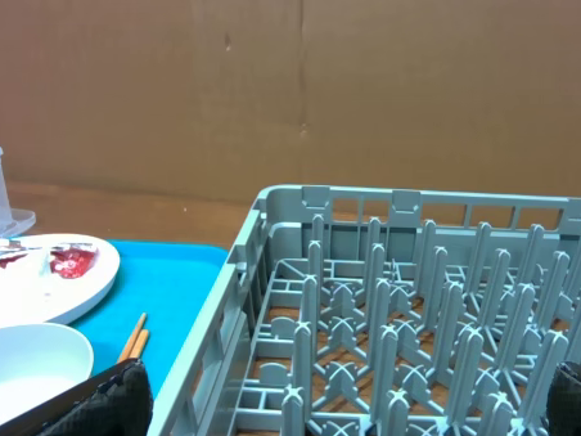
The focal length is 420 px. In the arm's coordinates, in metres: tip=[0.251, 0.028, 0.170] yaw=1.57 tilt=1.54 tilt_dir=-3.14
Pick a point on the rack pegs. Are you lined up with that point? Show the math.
Rack pegs: pixel (451, 318)
Where the gripper would land if lowered straight down: below the image
Gap right in the image ≈ 0.081 m
Gap up in the image ≈ 0.173 m
Image right, in the arm's axes = (cos(yaw), sin(yaw)) = (cos(1.57), sin(1.57)) = (0.001, 1.000)
Image up, in the arm's axes = (-sin(yaw), cos(yaw)) = (-1.000, 0.001)
Move = gap right × image right + gap up × image up = 0.081 × (0.001, 1.000) + 0.173 × (-1.000, 0.001) = (-0.173, 0.081) m
New position = tip + move = (0.251, 0.028) + (-0.173, 0.081) = (0.078, 0.109) m
Length of the move = √((-0.173)² + 0.081²) = 0.191 m
Lined up (within 0.02 m)? 0.191 ≥ 0.02, so no
